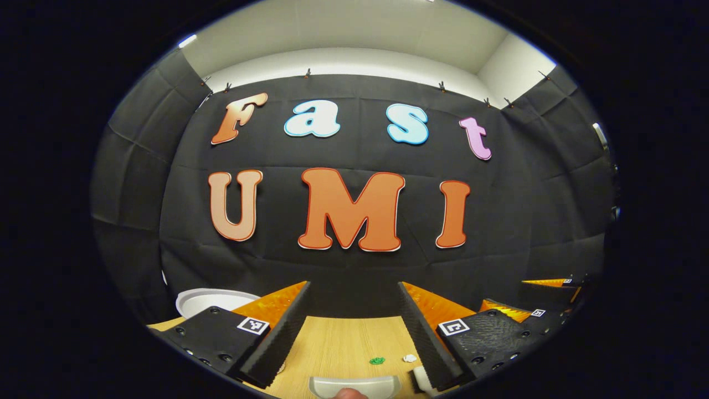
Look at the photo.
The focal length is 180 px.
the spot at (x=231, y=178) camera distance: 59.9 centimeters.
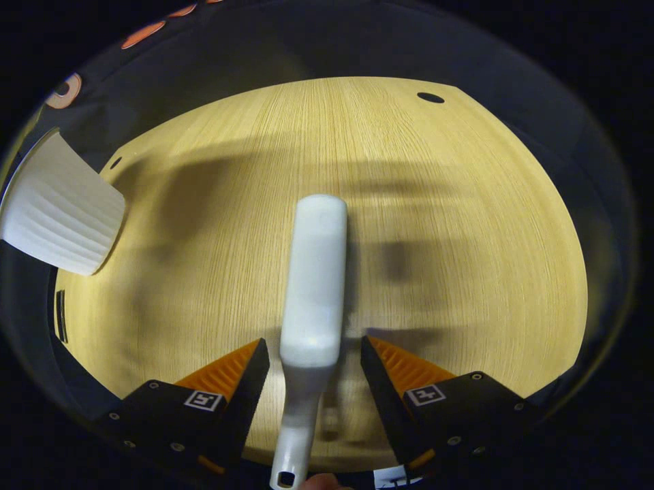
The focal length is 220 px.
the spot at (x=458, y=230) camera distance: 16.2 centimeters.
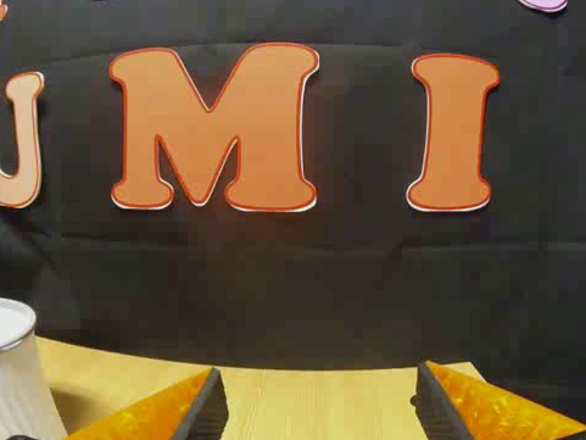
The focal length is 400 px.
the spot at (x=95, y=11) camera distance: 51.6 centimeters.
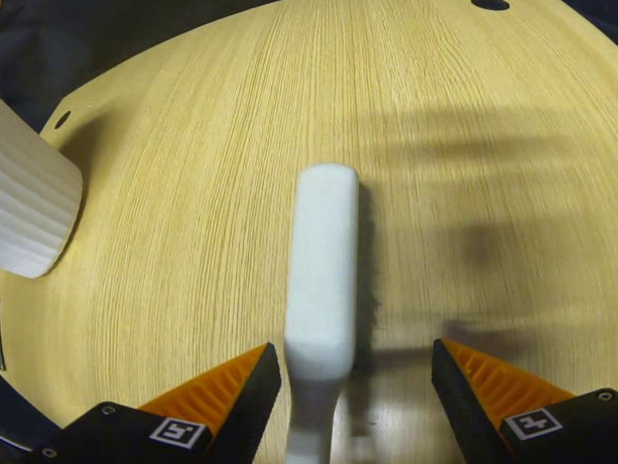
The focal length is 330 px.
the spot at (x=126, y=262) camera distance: 24.4 centimeters.
